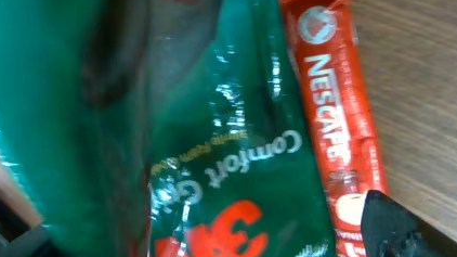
Which way and how far, on each of its three axes, should the hand travel to reach the teal pack, in inches? No need to be exact.

1in to the left / 2in up / 0in back.

